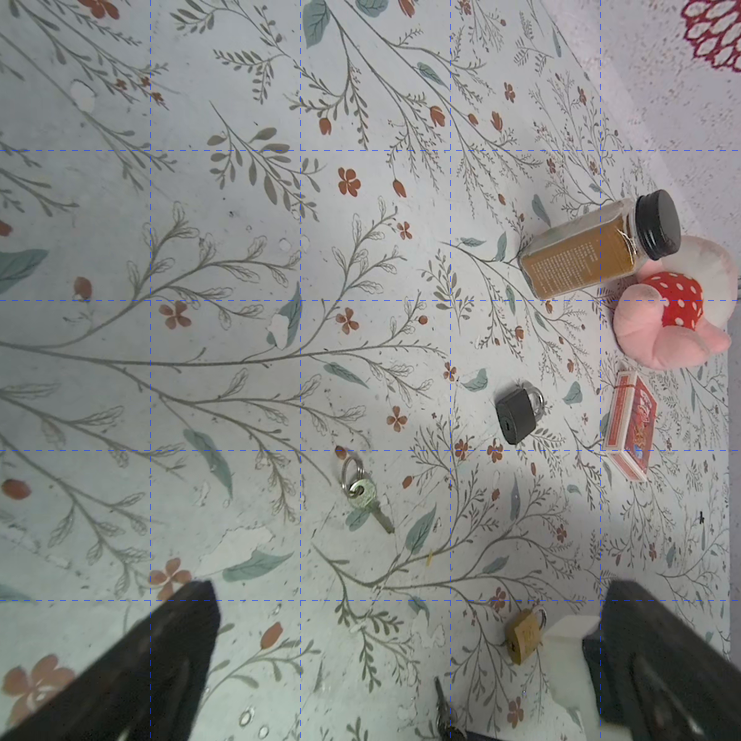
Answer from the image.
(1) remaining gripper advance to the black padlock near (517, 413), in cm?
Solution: roughly 19.7cm
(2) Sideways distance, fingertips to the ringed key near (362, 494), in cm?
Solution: 2.5cm left
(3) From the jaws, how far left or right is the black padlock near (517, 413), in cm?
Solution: 8.1cm right
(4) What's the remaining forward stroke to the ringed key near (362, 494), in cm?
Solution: roughly 11.3cm
